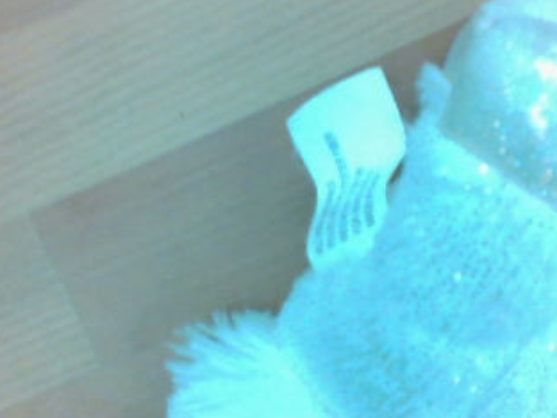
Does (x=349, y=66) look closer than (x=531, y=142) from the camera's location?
No

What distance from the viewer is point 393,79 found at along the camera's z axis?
278mm

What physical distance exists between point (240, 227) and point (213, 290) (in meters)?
0.017

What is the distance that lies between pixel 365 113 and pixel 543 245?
55mm

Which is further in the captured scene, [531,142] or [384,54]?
[384,54]

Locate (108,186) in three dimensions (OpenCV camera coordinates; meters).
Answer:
(-0.044, -0.006, 0.280)

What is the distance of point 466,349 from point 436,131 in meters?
0.045

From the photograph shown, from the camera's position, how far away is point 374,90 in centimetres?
24.6

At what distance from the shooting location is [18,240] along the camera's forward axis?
28.0 centimetres

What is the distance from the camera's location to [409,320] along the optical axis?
0.729 ft

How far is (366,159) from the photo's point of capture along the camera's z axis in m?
0.246

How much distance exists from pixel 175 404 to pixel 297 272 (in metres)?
0.048

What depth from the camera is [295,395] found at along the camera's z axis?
244 millimetres

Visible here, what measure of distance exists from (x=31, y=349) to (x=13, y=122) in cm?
5.8

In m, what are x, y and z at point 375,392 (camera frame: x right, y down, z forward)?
(0.021, 0.039, 0.230)

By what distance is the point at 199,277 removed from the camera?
278mm

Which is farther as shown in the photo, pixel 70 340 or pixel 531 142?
pixel 70 340

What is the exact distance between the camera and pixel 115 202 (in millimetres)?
279

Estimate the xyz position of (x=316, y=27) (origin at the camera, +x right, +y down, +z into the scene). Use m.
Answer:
(0.010, -0.047, 0.279)

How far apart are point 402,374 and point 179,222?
3.17 inches

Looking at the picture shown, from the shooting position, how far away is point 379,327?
227 millimetres
